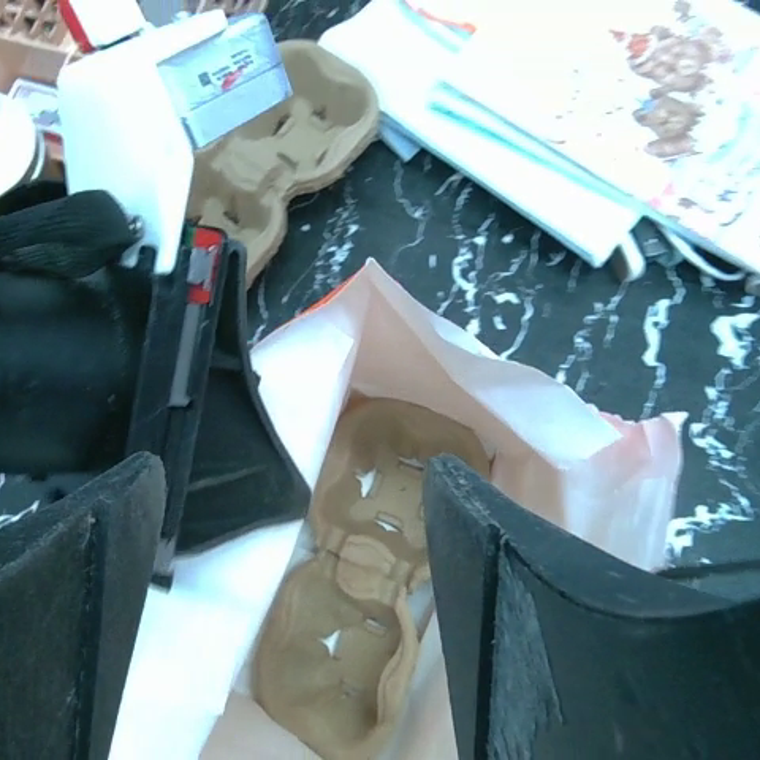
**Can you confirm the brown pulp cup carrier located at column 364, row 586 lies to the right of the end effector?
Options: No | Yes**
Yes

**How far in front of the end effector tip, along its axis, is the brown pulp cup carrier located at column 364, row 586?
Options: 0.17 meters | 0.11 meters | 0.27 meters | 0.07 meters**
0.11 meters

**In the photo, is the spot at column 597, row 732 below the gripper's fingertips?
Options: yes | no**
yes

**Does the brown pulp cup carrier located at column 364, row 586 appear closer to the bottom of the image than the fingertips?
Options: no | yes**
yes

